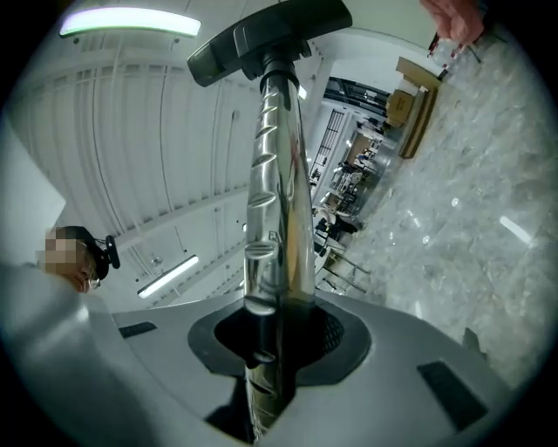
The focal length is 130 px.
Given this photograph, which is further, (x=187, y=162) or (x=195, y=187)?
(x=195, y=187)

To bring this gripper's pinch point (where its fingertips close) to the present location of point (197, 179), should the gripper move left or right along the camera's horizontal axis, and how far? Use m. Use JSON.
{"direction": "left", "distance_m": 1.272}

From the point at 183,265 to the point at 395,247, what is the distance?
10.989ft

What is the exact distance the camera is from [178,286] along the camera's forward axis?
98.48 inches

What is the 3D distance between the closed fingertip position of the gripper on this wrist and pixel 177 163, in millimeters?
2065

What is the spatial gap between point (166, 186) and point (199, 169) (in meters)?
0.54

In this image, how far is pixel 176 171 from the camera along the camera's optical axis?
4.773 ft

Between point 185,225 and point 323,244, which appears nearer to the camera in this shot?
point 185,225

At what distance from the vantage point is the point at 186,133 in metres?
1.28

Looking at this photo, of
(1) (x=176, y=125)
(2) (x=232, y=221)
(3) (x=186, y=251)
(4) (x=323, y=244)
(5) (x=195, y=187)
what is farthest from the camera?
(4) (x=323, y=244)

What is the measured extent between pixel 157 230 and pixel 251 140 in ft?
7.24

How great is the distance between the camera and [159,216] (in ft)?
4.92

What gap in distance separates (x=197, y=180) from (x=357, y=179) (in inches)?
176.75

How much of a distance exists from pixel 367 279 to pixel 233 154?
307.8 cm

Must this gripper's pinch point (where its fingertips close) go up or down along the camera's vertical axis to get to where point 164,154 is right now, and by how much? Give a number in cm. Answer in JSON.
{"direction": "up", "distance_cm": 90.1}

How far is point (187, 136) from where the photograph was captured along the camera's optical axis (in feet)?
4.34

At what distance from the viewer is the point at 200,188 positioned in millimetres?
1940

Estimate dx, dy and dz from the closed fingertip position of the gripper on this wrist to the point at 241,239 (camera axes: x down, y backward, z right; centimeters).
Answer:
(45.2, -394.8, -118.6)

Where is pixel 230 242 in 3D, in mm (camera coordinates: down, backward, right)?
(524, -3571, -1385)

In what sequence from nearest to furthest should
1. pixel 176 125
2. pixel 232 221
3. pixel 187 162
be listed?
pixel 176 125 < pixel 187 162 < pixel 232 221

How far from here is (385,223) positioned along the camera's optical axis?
2.19 m

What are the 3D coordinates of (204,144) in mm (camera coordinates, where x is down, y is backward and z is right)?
(-1142, -1588, -1087)

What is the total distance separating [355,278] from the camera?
2.22 metres

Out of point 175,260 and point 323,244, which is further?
point 323,244

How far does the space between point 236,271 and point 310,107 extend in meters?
6.17

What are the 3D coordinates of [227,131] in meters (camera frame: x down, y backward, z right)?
(-1.459, -1.763, -0.819)

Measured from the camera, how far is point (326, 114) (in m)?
6.38
